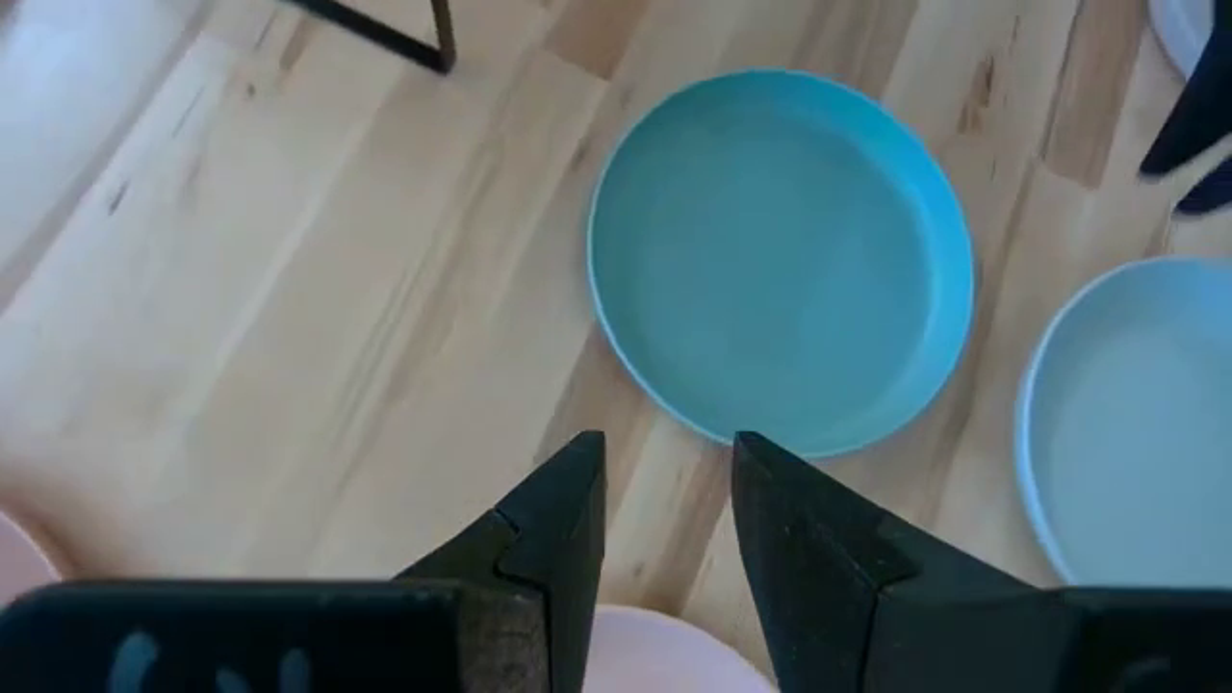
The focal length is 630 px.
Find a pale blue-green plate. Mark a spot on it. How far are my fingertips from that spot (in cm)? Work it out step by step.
Where the fingertips would meet: at (678, 460), depth ≈ 11.0 cm
Pale blue-green plate: at (780, 243), depth ≈ 31.0 cm
Ahead = object depth − fingertip depth = 31.0 − 11.0 = 20.0 cm
Right of the fingertips ≈ 6.9 cm
Down from the fingertips ≈ -7.3 cm
Total distance = √(ahead² + right² + down²) = √(20.0² + 6.9² + (-7.3)²) = 22.4 cm
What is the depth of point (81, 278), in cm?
26.2
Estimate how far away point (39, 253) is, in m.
0.261
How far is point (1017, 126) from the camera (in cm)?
34.6
